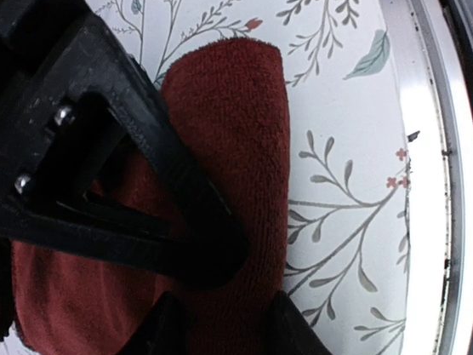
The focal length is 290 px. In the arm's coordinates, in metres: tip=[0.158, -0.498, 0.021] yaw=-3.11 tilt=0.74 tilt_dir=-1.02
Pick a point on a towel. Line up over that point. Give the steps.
Towel: at (82, 306)
Spot straight below the gripper: (224, 303)
Offset right in the picture ≈ -0.086 m
Offset up in the picture ≈ -0.021 m
Picture right, in the arm's axes = (cos(yaw), sin(yaw)) = (cos(-3.11), sin(-3.11)) = (-1.000, -0.032)
Picture up, in the arm's axes = (-sin(yaw), cos(yaw)) = (0.032, -1.000)
Move = offset right · picture right + offset up · picture up = -0.086 · (-1.000, -0.032) + (-0.021) · (0.032, -1.000) = (0.085, 0.024) m
Target = tip + move = (0.158, -0.498) + (0.085, 0.024) = (0.243, -0.474) m
Distance to move = √(0.085² + 0.024²) = 0.088 m
Lined up already (within 0.02 m)? 0.088 ≥ 0.02, so no
